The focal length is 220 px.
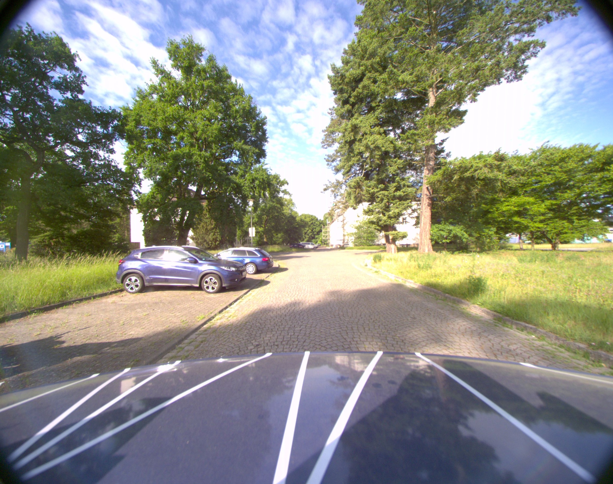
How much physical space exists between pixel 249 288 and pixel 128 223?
65.7 m

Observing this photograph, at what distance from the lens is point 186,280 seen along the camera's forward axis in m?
6.99

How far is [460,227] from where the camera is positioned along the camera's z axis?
660 inches

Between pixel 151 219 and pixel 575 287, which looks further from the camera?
pixel 151 219

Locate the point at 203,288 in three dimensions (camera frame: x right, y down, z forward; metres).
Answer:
(-3.43, 1.46, 7.09)

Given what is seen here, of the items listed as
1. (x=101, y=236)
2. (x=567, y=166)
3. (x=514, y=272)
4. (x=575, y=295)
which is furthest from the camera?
(x=101, y=236)

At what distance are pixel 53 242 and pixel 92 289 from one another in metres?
26.2

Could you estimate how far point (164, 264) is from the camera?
703cm

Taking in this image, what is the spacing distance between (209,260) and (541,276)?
1163 cm

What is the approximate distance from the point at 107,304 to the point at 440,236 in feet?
66.2

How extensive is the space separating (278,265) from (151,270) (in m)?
10.1

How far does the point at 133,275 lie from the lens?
277 inches

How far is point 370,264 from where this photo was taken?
630 inches

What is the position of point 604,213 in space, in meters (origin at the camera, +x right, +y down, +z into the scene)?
(27.99, -2.92, 20.27)

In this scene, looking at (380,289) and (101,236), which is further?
(101,236)

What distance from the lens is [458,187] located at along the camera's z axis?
15315mm

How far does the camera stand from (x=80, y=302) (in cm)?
627

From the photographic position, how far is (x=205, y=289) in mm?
7043

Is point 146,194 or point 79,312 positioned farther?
point 146,194

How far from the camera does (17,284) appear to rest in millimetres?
5950

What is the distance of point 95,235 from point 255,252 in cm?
2402

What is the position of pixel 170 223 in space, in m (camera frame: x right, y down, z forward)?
(-14.89, -2.27, 23.40)

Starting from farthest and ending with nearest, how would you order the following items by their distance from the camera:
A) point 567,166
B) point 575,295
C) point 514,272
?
1. point 567,166
2. point 514,272
3. point 575,295
